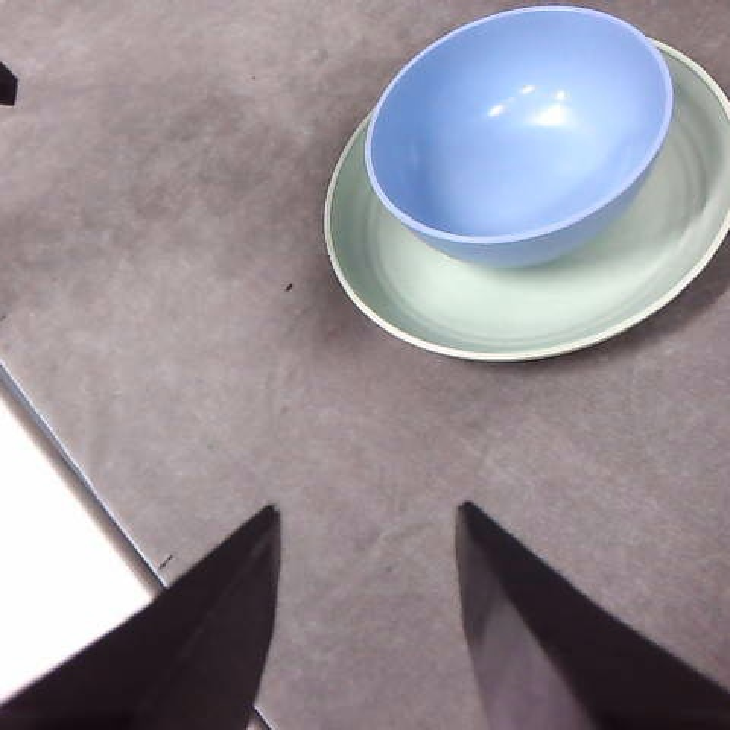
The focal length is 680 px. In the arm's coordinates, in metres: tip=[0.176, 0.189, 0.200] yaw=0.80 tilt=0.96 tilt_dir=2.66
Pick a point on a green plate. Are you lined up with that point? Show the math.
Green plate: pixel (475, 312)
Spot straight below the gripper: (531, 658)
Gap right in the image ≈ -0.007 m
Gap up in the image ≈ 0.155 m
Image right, in the arm's axes = (cos(yaw), sin(yaw)) = (cos(0.80), sin(0.80)) = (0.697, 0.717)
Image up, in the arm's axes = (-sin(yaw), cos(yaw)) = (-0.717, 0.697)
Move = gap right · image right + gap up · image up = -0.007 · (0.697, 0.717) + 0.155 · (-0.717, 0.697) = (-0.116, 0.103) m
Goal = tip + move = (0.176, 0.189) + (-0.116, 0.103) = (0.060, 0.292) m
Length of the move = √((-0.116)² + 0.103²) = 0.155 m
Lined up (within 0.02 m)? 0.155 ≥ 0.02, so no
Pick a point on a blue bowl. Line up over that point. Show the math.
Blue bowl: pixel (520, 130)
Spot straight below the gripper: (531, 658)
Gap right in the image ≈ 0.028 m
Gap up in the image ≈ 0.250 m
Image right, in the arm's axes = (cos(yaw), sin(yaw)) = (cos(0.80), sin(0.80)) = (0.697, 0.717)
Image up, in the arm's axes = (-sin(yaw), cos(yaw)) = (-0.717, 0.697)
Move = gap right · image right + gap up · image up = 0.028 · (0.697, 0.717) + 0.250 · (-0.717, 0.697) = (-0.160, 0.194) m
Goal = tip + move = (0.176, 0.189) + (-0.160, 0.194) = (0.016, 0.383) m
Length of the move = √((-0.160)² + 0.194²) = 0.251 m
Lined up already (within 0.02 m)? 0.251 ≥ 0.02, so no
